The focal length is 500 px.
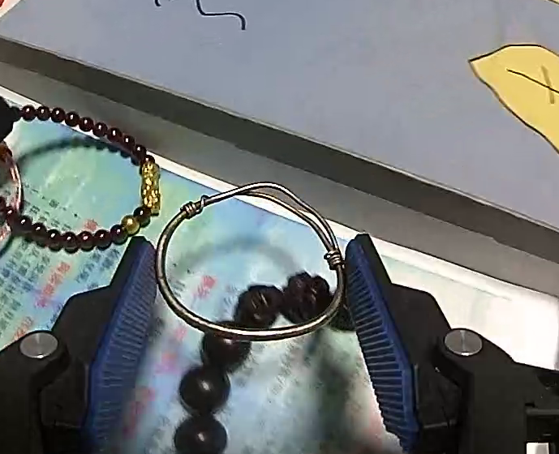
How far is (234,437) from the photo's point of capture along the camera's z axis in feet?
0.446

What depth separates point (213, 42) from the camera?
20.8 cm

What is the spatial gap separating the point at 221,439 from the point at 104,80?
4.69 inches

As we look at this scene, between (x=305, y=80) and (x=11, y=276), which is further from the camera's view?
(x=305, y=80)

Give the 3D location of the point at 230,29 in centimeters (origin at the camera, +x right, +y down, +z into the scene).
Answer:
(-2.2, -8.9, 21.3)

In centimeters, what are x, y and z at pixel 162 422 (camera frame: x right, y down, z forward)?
(-3.3, 5.9, 13.7)

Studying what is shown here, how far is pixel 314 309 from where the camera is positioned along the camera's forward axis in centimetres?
14.6

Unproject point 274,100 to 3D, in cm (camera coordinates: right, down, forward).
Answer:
(-0.2, -5.0, 19.4)

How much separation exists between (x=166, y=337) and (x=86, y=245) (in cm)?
4.2

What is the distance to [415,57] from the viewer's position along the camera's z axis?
0.213 meters

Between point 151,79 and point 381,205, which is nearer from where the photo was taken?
point 381,205

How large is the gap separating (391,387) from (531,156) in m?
0.148

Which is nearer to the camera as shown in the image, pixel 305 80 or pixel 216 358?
pixel 216 358

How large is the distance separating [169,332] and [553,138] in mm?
175

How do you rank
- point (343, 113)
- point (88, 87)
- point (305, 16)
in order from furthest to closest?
point (305, 16), point (343, 113), point (88, 87)

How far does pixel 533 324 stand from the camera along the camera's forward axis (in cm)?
15.4

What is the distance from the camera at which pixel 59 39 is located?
204 mm

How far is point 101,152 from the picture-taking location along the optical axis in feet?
0.577

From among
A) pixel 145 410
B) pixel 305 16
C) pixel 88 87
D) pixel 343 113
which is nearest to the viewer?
pixel 145 410

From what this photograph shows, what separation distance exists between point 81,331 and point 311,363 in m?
0.080

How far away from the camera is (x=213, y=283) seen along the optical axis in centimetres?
15.8

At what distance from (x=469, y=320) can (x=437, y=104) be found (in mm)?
95

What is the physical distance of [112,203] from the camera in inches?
6.59
